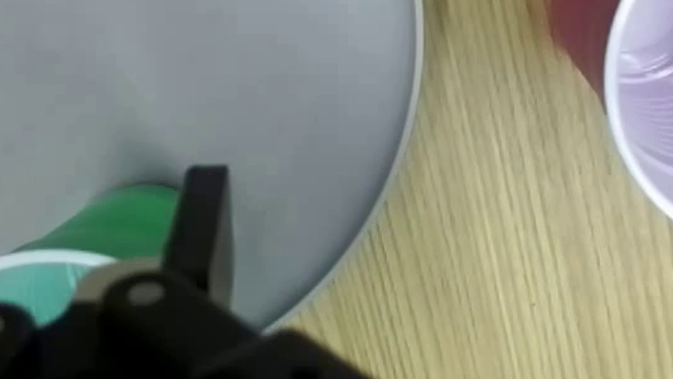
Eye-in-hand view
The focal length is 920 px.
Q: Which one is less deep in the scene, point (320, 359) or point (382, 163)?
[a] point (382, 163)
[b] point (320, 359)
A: b
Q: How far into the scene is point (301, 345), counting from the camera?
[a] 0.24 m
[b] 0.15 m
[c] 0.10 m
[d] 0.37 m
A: c
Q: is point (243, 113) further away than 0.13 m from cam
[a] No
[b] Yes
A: b
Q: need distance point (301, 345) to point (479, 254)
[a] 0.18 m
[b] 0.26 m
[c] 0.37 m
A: b
